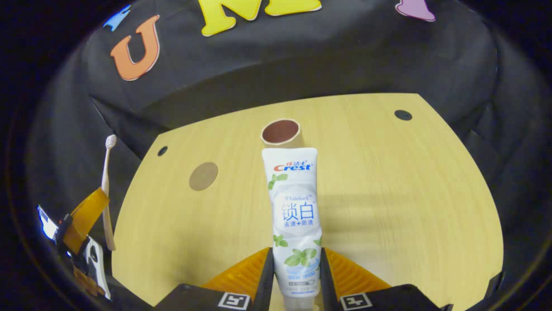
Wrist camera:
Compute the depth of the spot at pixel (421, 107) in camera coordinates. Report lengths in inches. 18.0
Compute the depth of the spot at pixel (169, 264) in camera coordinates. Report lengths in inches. 11.4
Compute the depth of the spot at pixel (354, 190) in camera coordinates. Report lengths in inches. 13.0
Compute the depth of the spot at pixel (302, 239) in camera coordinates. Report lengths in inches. 4.3
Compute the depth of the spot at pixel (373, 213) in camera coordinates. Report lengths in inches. 11.2
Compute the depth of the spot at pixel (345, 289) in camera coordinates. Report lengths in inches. 2.6
